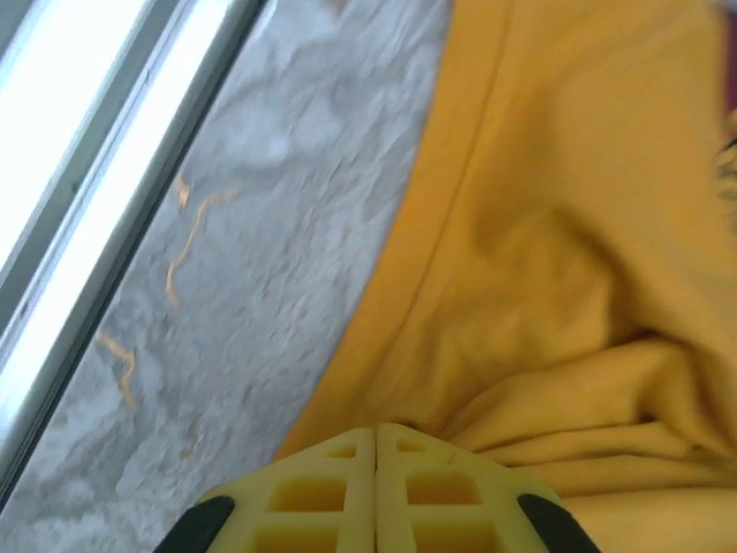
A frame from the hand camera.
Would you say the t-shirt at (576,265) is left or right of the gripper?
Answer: right
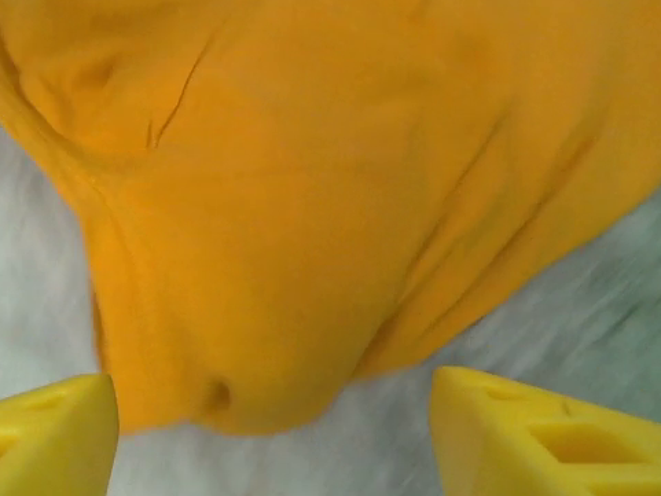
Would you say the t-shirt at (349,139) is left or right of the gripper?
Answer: right
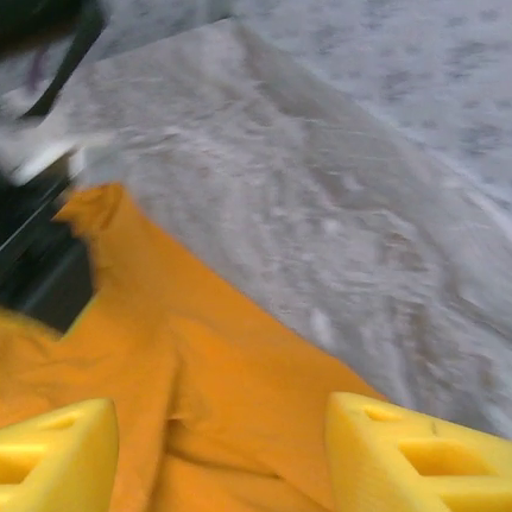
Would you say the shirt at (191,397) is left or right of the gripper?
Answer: left
